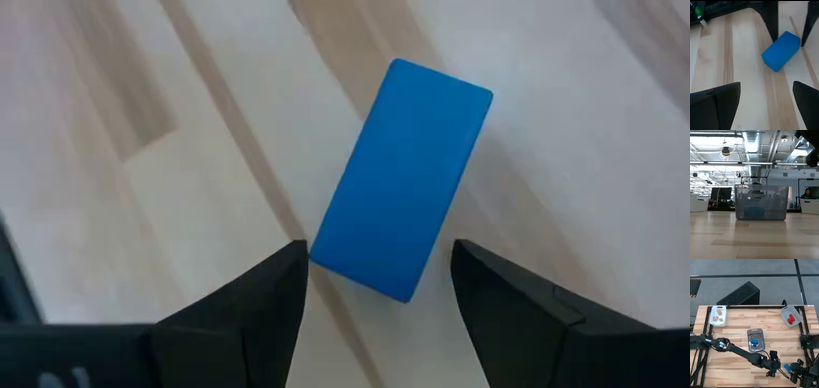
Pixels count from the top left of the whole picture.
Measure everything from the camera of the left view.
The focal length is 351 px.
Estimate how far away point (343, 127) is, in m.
0.131
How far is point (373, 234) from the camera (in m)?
0.108
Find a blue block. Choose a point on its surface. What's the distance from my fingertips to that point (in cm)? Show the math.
Where the fingertips would meet: at (383, 255), depth ≈ 10.9 cm
Blue block: at (404, 178), depth ≈ 10.7 cm
Ahead = object depth - fingertip depth = 10.7 - 10.9 = -0.2 cm
Right of the fingertips ≈ 0.6 cm
Down from the fingertips ≈ -2.4 cm
Total distance = sqrt(ahead^2 + right^2 + down^2) = sqrt((-0.2)^2 + 0.6^2 + (-2.4)^2) = 2.5 cm
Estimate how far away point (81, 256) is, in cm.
14.0
